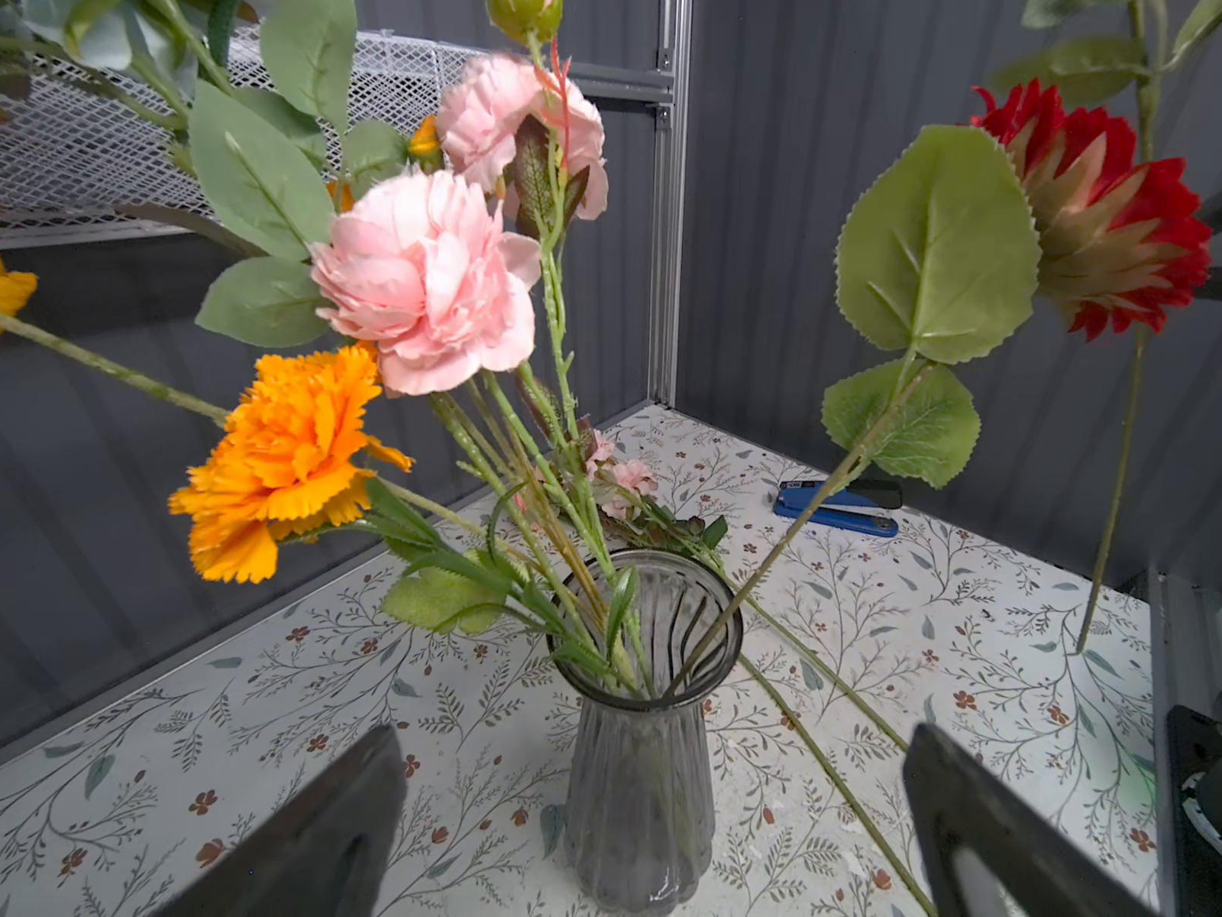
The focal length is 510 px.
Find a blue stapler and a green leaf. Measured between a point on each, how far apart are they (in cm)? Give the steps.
Blue stapler: at (858, 507), depth ≈ 64.6 cm
Green leaf: at (939, 240), depth ≈ 18.5 cm
Gap across the image ≈ 20.5 cm
Depth gap = 64.6 - 18.5 = 46.1 cm
Distance = √(gap across the image² + depth gap²) = √(20.5² + 46.1²) = 50.5 cm
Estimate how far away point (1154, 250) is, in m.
0.173
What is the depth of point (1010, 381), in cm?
62.6
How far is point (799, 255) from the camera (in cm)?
73.4
